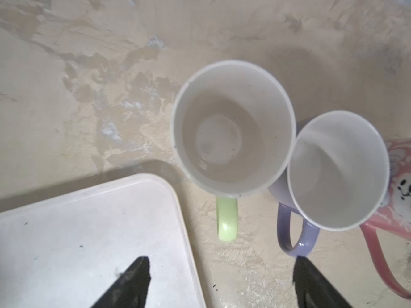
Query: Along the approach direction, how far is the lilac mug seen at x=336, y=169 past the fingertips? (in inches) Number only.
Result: 5.0
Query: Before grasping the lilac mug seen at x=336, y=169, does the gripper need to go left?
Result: no
